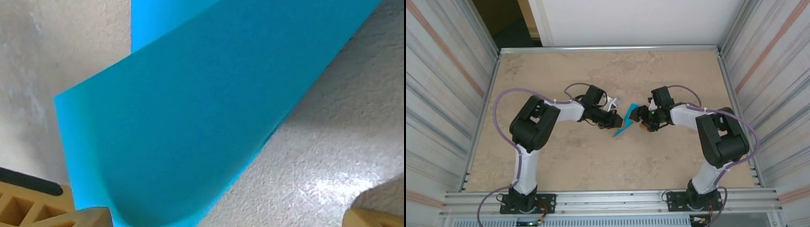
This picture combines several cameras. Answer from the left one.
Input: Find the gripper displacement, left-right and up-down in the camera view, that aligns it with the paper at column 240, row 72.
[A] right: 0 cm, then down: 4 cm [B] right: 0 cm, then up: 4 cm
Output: B
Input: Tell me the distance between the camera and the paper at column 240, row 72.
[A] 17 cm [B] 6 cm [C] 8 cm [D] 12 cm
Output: C
